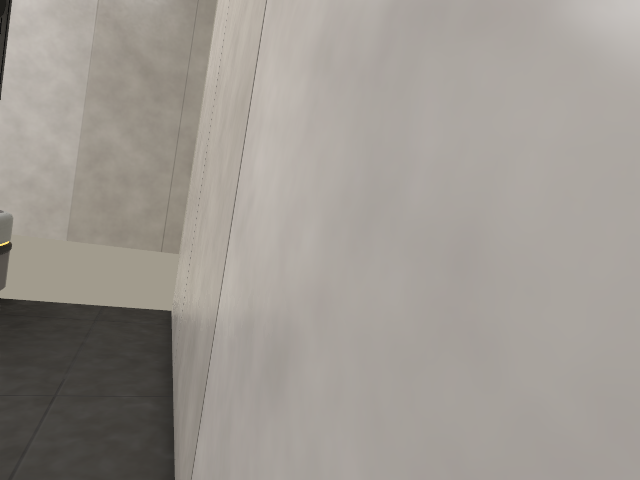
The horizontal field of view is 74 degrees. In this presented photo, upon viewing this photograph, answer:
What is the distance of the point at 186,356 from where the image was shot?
0.679 metres

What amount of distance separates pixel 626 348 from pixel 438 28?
0.094 metres

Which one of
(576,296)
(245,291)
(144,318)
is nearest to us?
(576,296)

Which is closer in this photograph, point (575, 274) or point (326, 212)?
point (575, 274)

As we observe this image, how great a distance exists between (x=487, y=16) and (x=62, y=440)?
0.768 m

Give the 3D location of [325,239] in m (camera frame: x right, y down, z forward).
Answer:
(0.002, 0.000, 0.176)

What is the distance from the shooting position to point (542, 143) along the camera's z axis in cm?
7.9

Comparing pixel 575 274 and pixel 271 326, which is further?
pixel 271 326

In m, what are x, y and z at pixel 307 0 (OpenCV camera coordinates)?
(-0.008, -0.147, 0.259)

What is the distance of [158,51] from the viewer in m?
2.396

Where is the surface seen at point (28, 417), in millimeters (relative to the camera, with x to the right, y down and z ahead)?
(-466, 284, 675)

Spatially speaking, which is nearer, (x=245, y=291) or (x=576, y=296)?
(x=576, y=296)

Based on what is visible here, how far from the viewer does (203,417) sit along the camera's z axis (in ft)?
1.385

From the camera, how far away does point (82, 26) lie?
2259 mm

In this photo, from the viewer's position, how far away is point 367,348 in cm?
13.0

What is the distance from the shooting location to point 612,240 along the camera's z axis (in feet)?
0.210

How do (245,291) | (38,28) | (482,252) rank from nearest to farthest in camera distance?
1. (482,252)
2. (245,291)
3. (38,28)

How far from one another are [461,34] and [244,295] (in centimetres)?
24.7

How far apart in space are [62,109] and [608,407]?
2.735 metres

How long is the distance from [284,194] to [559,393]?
0.641 feet

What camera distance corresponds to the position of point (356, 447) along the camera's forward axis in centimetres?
12.8

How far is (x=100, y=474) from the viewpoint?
0.575m

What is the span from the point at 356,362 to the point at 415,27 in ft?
0.349
